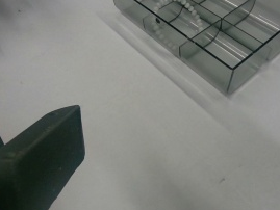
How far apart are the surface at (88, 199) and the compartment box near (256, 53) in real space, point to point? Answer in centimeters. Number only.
17.7
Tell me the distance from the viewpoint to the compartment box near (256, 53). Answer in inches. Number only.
6.9
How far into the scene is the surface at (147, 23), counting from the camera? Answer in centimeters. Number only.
24.3
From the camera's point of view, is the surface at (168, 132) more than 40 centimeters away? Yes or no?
no
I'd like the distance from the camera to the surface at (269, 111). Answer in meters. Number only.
0.190
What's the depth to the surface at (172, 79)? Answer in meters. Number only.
0.226
